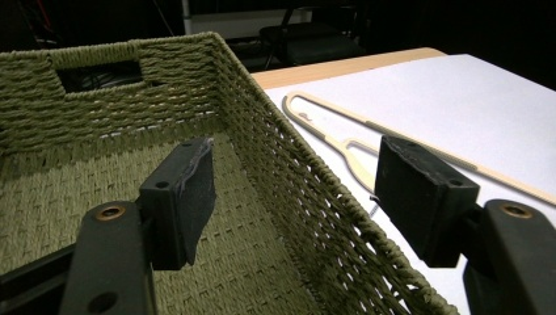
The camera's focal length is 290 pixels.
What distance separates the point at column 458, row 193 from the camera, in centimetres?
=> Roughly 7.4 centimetres.
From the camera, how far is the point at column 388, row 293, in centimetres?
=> It's about 14.3 centimetres away.
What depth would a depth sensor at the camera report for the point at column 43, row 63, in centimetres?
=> Its depth is about 28.0 centimetres.
